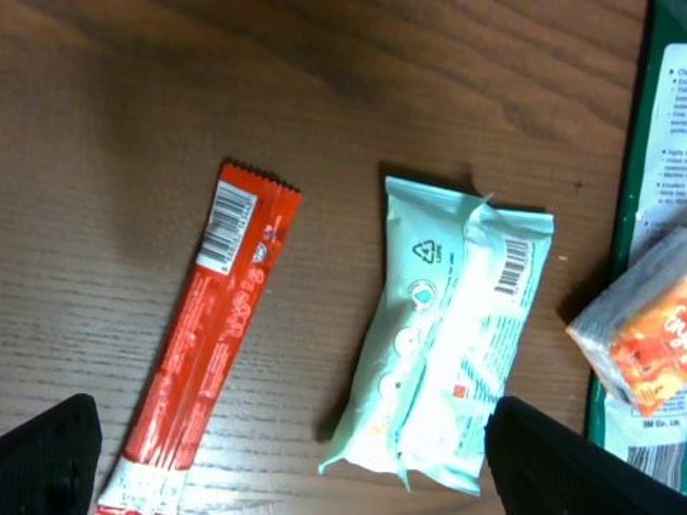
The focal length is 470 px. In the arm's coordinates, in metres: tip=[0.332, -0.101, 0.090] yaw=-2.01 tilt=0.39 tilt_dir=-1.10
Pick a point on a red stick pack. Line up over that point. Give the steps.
Red stick pack: pixel (255, 202)
Spot straight below the gripper: (229, 308)
Gap right in the image ≈ 0.010 m
Gap up in the image ≈ 0.041 m
Image right, in the arm's axes = (cos(yaw), sin(yaw)) = (cos(-2.01), sin(-2.01)) = (-0.425, -0.905)
Image up, in the arm's axes = (-sin(yaw), cos(yaw)) = (0.905, -0.425)
Move = gap right × image right + gap up × image up = 0.010 × (-0.425, -0.905) + 0.041 × (0.905, -0.425) = (0.033, -0.026) m
Goal = tip + move = (0.332, -0.101) + (0.033, -0.026) = (0.365, -0.127) m
Length of the move = √(0.033² + (-0.026)²) = 0.042 m
Lined up to begin with (within 0.02 m)? 0.042 ≥ 0.02, so no
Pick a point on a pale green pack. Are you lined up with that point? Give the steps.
Pale green pack: pixel (468, 249)
Spot straight below the gripper: (229, 308)
Gap right in the image ≈ 0.093 m
Gap up in the image ≈ 0.024 m
Image right, in the arm's axes = (cos(yaw), sin(yaw)) = (cos(-2.01), sin(-2.01)) = (-0.425, -0.905)
Image up, in the arm's axes = (-sin(yaw), cos(yaw)) = (0.905, -0.425)
Move = gap right × image right + gap up × image up = 0.093 × (-0.425, -0.905) + 0.024 × (0.905, -0.425) = (-0.018, -0.094) m
Goal = tip + move = (0.332, -0.101) + (-0.018, -0.094) = (0.314, -0.195) m
Length of the move = √((-0.018)² + (-0.094)²) = 0.096 m
Lined up (within 0.02 m)? 0.096 ≥ 0.02, so no
